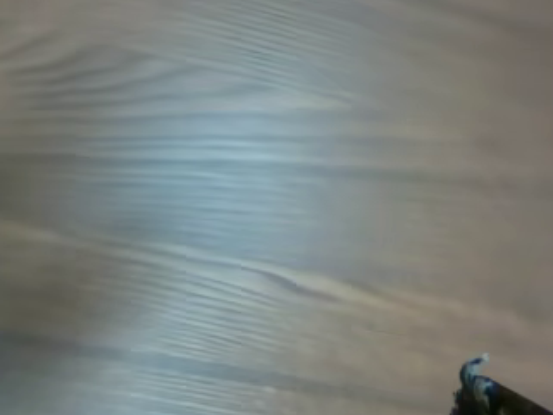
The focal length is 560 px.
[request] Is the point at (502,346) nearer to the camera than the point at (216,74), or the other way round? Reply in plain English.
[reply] Closer: the point at (216,74)
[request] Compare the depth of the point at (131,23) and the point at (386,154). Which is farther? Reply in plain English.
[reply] The point at (386,154) is further away.
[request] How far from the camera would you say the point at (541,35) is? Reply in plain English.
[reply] 45 cm or so.
